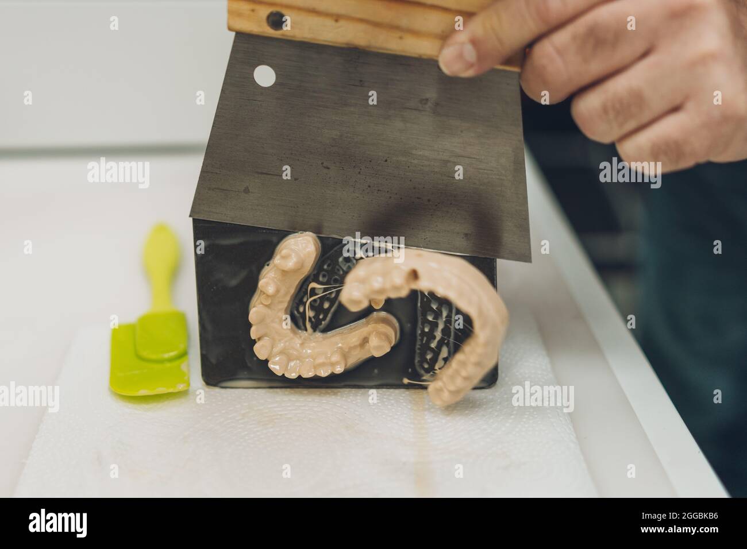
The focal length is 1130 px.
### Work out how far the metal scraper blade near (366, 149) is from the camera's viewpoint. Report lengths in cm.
46.3 cm

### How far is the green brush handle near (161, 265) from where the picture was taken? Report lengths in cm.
58.1 cm

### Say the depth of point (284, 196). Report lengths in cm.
46.2 cm

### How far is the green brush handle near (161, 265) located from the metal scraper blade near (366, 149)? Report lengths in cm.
16.6 cm

